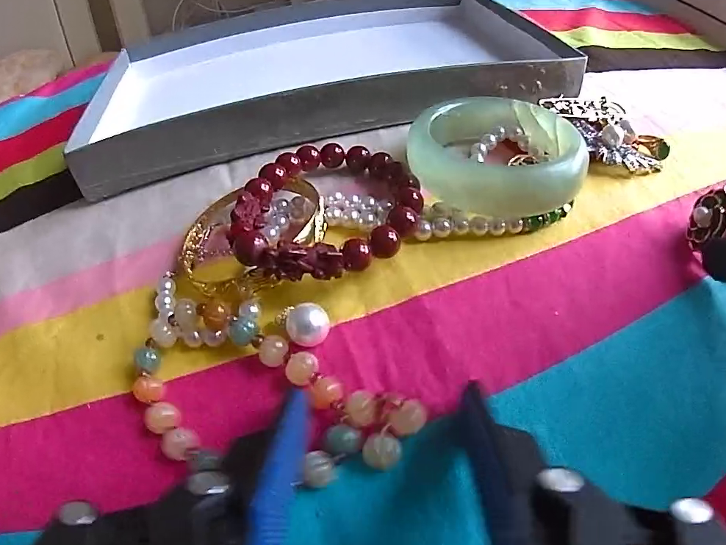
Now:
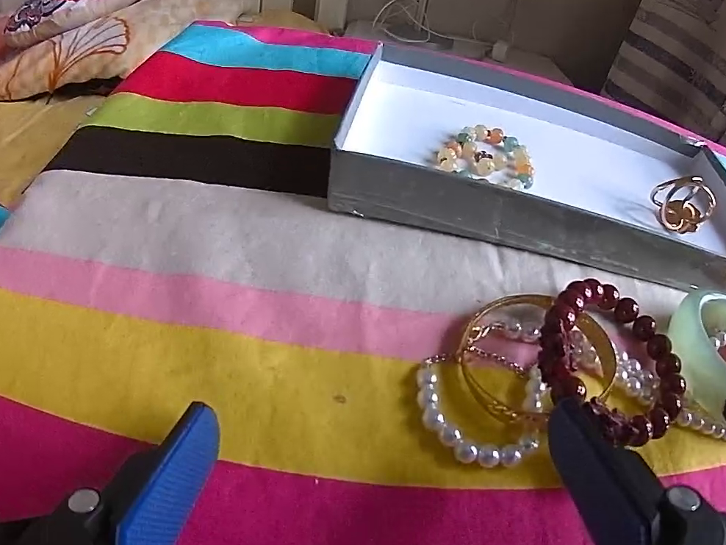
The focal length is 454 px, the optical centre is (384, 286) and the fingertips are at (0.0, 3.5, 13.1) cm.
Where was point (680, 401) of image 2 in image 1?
[415, 214]
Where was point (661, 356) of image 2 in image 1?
[397, 181]
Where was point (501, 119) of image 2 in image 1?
[249, 57]
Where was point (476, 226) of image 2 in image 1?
[199, 154]
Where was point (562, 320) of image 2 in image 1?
[250, 192]
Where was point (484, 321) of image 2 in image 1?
[204, 226]
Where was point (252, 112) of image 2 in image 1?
[39, 158]
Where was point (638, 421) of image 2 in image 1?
[349, 245]
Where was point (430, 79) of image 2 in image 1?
[181, 55]
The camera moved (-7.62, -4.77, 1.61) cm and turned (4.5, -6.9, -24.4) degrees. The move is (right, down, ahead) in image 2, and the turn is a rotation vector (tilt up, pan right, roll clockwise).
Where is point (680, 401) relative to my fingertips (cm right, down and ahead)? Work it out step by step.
In image 1: (415, 214)
Lens distortion: too large to triangulate
Depth by eye ≈ 14.2 cm
Right of the camera ≈ 11.3 cm
Down from the camera ≈ 4.4 cm
Offset = (right, down, depth) − fingertips = (11.3, 4.4, 14.2) − (0.0, 3.5, 13.1) = (11.3, 0.9, 1.1) cm
Between the fingers? no
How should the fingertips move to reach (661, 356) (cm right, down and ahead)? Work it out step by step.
In image 1: (397, 181)
Lens distortion: too large to triangulate
Depth by eye ≈ 16.3 cm
Right of the camera ≈ 11.6 cm
Down from the camera ≈ 2.9 cm
Offset = (right, down, depth) − fingertips = (11.6, 2.9, 16.3) − (0.0, 3.5, 13.1) = (11.6, -0.6, 3.2) cm
Between the fingers? no
